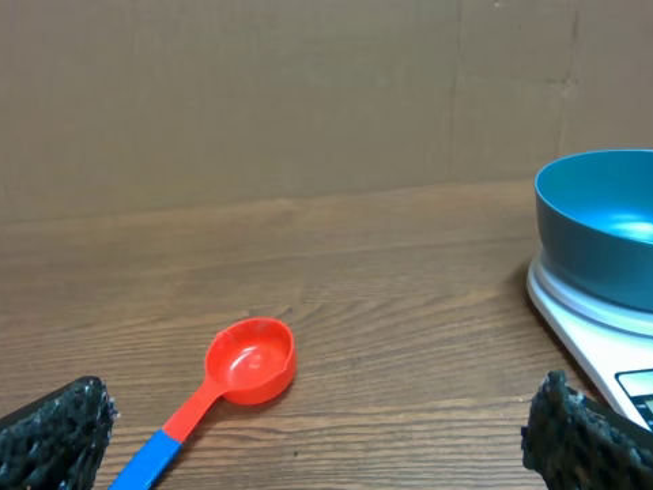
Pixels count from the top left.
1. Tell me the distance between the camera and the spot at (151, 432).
29.0 cm.
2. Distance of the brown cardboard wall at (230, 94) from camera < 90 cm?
Yep.
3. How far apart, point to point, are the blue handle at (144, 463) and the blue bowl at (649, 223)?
42.4 cm.
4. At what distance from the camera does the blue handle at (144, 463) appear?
25.3 cm.
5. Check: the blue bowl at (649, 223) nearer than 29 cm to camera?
Nope.
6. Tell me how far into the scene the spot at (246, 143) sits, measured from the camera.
56.8 cm.
